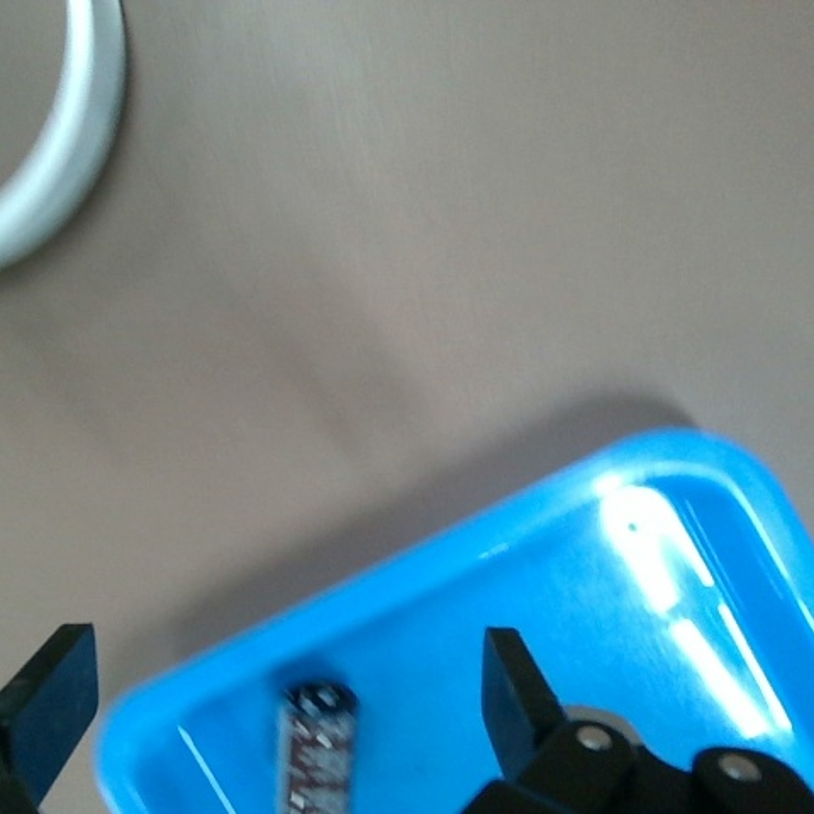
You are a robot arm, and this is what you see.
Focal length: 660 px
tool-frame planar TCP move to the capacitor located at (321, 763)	right: 7 mm, then down: 70 mm
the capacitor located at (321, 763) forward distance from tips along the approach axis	66 mm
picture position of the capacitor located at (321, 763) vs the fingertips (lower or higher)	lower
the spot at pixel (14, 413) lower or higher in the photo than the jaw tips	higher
